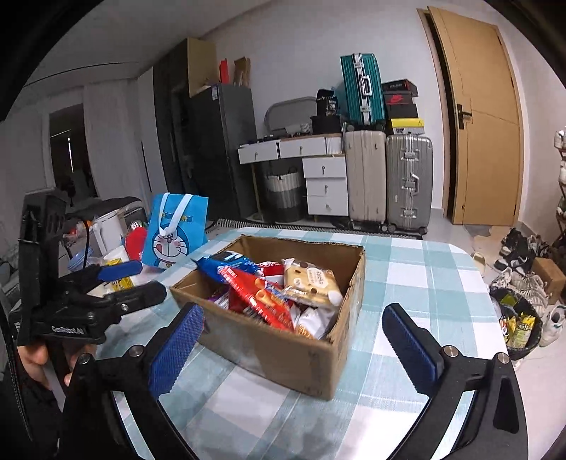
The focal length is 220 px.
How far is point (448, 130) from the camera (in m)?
1.367
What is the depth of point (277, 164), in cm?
196.2
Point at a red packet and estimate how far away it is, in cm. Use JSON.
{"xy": [262, 296], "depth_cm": 18.2}
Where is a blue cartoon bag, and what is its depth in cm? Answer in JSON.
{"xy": [175, 230], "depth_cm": 59.1}
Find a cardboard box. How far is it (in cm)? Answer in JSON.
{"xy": [309, 366], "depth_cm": 15.6}
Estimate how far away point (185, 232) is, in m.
0.596
